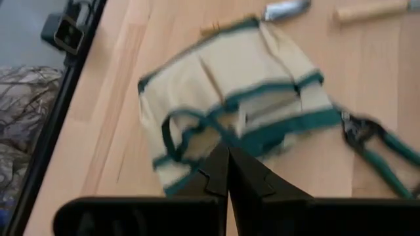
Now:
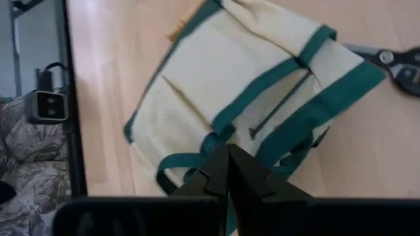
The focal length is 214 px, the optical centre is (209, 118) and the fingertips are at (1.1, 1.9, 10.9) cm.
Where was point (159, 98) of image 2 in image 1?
[187, 67]
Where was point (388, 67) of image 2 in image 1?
[344, 121]
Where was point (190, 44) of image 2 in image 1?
[226, 42]
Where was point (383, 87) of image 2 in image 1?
[336, 134]
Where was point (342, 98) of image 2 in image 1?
[312, 122]
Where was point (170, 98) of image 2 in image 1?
[197, 70]
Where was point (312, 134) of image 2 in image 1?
[284, 137]
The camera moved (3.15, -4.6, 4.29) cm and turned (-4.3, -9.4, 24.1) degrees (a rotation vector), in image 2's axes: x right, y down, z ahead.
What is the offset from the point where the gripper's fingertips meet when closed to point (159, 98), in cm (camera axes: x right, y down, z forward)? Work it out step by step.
Same point in image 1: (187, 67)
Lens distortion: small
Corrected for the turn = (187, 67) rotated by (4.3, 9.4, -24.1) degrees = (199, 57)
Parallax in y = 57 - 98 = -41 px
Pixels from centre = 57 - 118 = -61 px
Depth = (focal length * move down - pixels from centre * move ahead) / parallax = (214 * (-4.6) - (-61) * 4.29) / (-41) = (-984.4 - (-261.69)) / (-41) = -722.71 / (-41) = 17.6 cm
Right of the camera = (x - centre x) * depth / focal length = (159 - 209) * 17.6 / 214 = -4.1 cm
Down from the camera = (y - centre y) * depth / focal length = (98 - 118) * 17.6 / 214 = -1.6 cm
From the fingertips = (right, down, depth) - fingertips = (-4.1, -1.6, 17.6) - (1.1, 1.9, 10.9) = (-5.2, -3.5, 6.7) cm
Between the fingers? no
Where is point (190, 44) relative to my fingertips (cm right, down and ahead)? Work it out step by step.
Same point in image 1: (226, 42)
Lens distortion: small
Corrected for the turn = (226, 42) rotated by (4.3, 9.4, -24.1) degrees = (224, 15)
Parallax in x = 224 - 190 = 34 px
Pixels from centre = 224 - 209 = 15 px
Depth = (focal length * move right - pixels from centre * move ahead) / parallax = (214 * 3.15 - 15 * 4.29) / 34 = (674.1 - 64.35) / 34 = 609.75 / 34 = 17.9 cm
Right of the camera = (x - centre x) * depth / focal length = (190 - 209) * 17.9 / 214 = -1.6 cm
Down from the camera = (y - centre y) * depth / focal length = (44 - 118) * 17.9 / 214 = -6.2 cm
From the fingertips = (right, down, depth) - fingertips = (-1.6, -6.2, 17.9) - (1.1, 1.9, 10.9) = (-2.7, -8.1, 7.0) cm
Between the fingers? no
